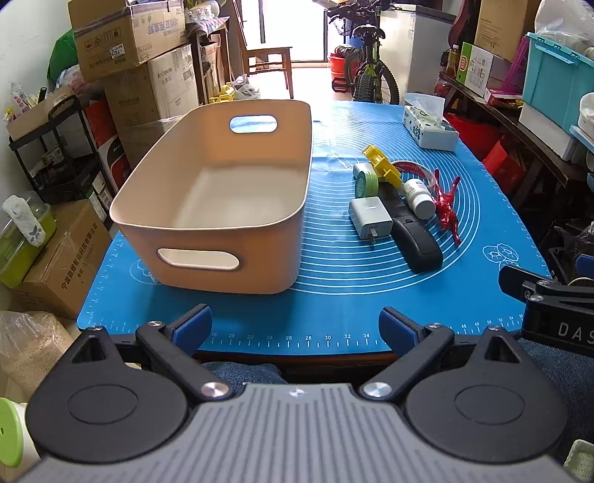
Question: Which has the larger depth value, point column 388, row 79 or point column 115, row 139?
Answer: Point column 388, row 79 lies farther out.

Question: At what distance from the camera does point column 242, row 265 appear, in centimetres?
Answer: Close to 24.1cm.

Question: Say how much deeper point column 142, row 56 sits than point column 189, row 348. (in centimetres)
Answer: Looks like 54.6cm.

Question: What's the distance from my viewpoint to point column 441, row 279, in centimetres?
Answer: Point column 441, row 279 sits about 30.3cm away.

